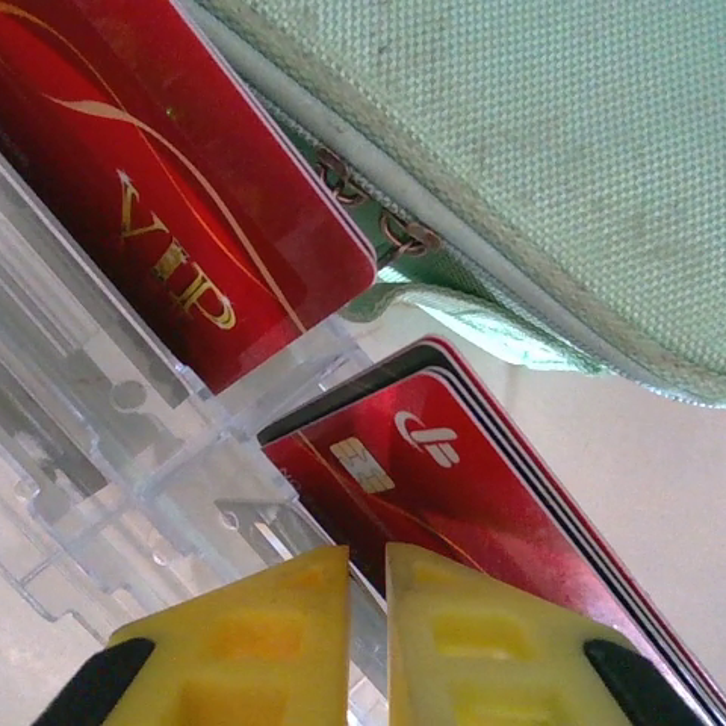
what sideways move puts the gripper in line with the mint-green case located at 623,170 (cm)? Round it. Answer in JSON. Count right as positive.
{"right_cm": 5}
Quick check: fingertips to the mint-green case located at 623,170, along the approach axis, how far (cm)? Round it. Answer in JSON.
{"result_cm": 4}
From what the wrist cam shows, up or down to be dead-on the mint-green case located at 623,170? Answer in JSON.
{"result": "up"}
